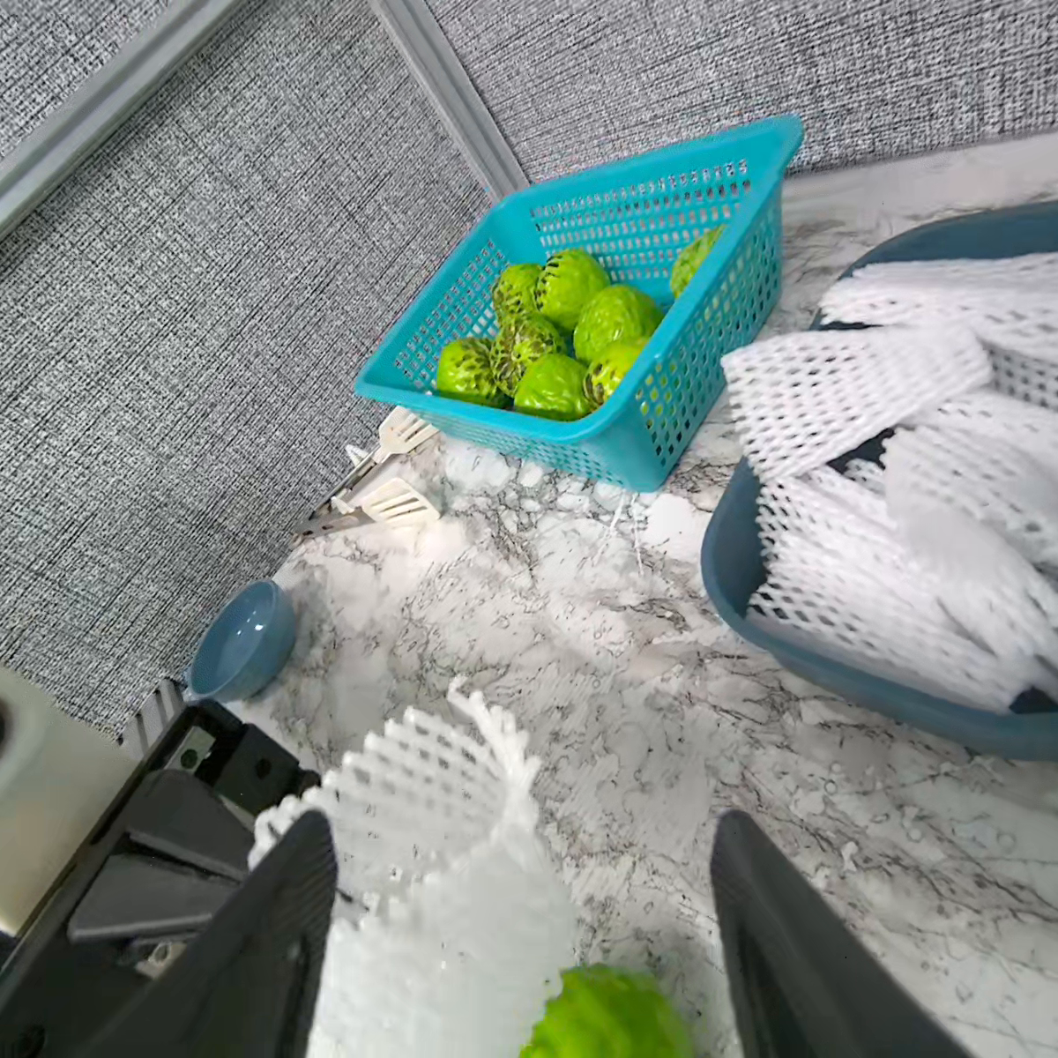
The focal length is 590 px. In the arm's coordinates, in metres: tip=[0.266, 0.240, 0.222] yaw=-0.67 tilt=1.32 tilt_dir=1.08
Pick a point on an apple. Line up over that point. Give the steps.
Apple: at (606, 1012)
Where the gripper would land: (850, 1035)
Error right in the picture ~ -0.072 m
Error up in the picture ~ 0.003 m
Picture right, in the arm's axes = (cos(yaw), sin(yaw)) = (cos(-0.67), sin(-0.67)) = (0.784, -0.621)
Picture up, in the arm's axes = (-sin(yaw), cos(yaw)) = (0.621, 0.784)
Move = error right * picture right + error up * picture up = -0.072 * (0.784, -0.621) + 0.003 * (0.621, 0.784) = (-0.055, 0.047) m
Goal = tip + move = (0.266, 0.240) + (-0.055, 0.047) = (0.211, 0.287) m
Length of the move = sqrt((-0.055)**2 + 0.047**2) = 0.072 m
Lined up before moving (within 0.02 m)? 0.072 >= 0.02, so no
